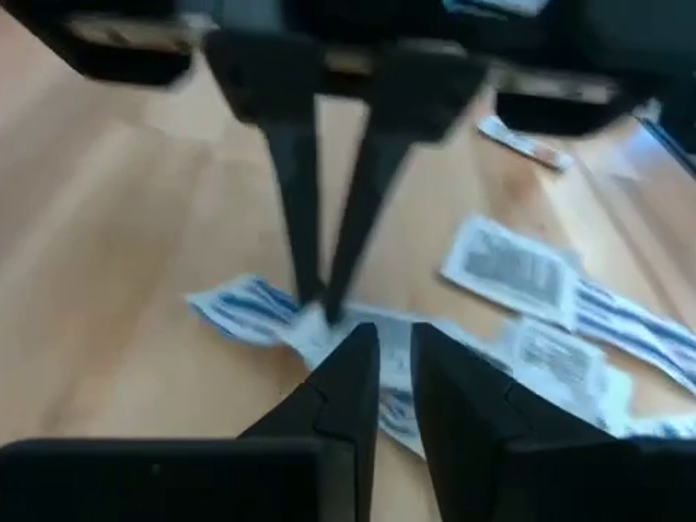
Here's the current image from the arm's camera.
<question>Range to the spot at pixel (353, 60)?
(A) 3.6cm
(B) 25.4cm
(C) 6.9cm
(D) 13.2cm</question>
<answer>D</answer>
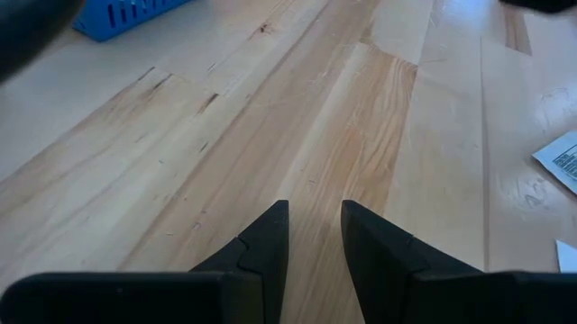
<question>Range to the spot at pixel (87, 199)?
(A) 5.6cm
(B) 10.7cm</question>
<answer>B</answer>
